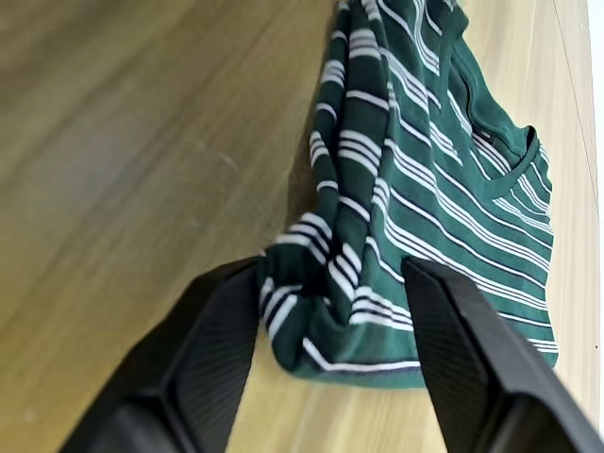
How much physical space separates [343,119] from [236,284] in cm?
8.2

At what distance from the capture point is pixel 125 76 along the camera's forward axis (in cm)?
8.7

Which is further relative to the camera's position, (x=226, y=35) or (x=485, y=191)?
(x=485, y=191)

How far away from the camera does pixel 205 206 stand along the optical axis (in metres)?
0.098

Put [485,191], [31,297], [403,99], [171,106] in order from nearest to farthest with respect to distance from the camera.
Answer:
[31,297] < [171,106] < [403,99] < [485,191]

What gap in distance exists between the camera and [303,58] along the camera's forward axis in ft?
0.422

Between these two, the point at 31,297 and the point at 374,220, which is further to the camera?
the point at 374,220

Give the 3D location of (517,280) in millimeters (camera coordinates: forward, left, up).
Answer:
(257, -188, -36)

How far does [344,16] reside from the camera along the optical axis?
139 mm

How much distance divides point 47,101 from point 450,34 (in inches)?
9.26

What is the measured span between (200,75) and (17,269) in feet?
0.262

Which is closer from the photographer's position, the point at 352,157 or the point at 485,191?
the point at 352,157

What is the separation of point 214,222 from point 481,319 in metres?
0.082

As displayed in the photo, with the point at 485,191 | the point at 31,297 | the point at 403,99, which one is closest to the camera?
the point at 31,297

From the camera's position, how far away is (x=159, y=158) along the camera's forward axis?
3.60 inches

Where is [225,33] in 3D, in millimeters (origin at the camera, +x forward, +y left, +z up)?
(107, 31, 78)

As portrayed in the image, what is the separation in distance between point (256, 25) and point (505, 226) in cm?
24.5

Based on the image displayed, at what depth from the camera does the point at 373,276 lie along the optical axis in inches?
4.14

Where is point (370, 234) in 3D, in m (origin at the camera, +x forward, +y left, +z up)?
(0.101, -0.022, 0.002)

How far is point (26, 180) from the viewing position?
71mm

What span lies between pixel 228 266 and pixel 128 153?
0.148 ft

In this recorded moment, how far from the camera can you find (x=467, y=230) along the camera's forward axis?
210 mm

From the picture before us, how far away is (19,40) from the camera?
0.232ft
